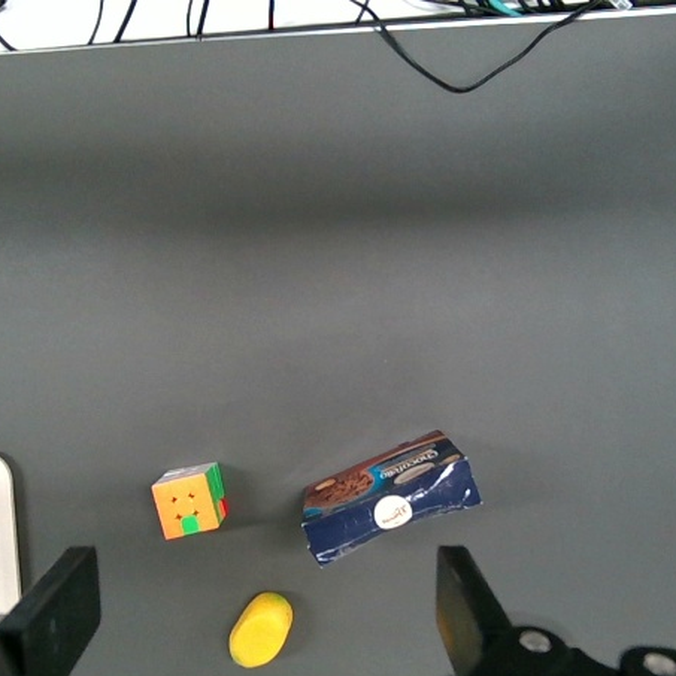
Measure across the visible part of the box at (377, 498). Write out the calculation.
Actual size ≈ 15.4 cm
Edge pixels: (303, 528), (468, 463)
Apparent size = √((468 - 303)² + (528 - 463)²) = 177 px
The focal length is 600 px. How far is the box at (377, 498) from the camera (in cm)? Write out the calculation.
Depth = focal length × actual size / apparent size = 600 × 15.4 / 177 = 52.2 cm
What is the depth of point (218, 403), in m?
0.626
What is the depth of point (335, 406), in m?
0.625
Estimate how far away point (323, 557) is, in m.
0.505
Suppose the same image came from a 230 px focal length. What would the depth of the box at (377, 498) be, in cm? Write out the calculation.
Depth = focal length × actual size / apparent size = 230 × 15.4 / 177 = 20.0 cm
